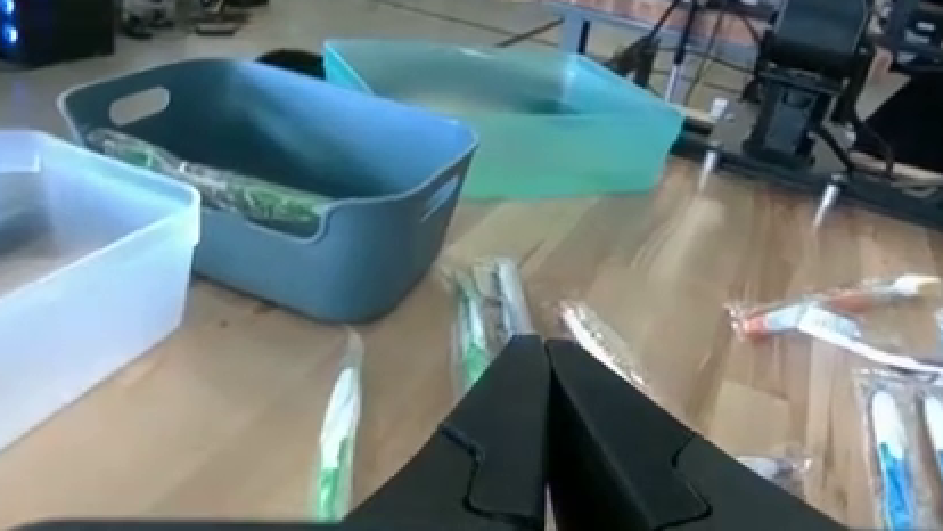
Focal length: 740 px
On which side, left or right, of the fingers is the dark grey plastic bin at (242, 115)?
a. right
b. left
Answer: b
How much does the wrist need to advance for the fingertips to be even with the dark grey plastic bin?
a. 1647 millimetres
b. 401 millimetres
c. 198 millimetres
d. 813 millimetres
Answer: b
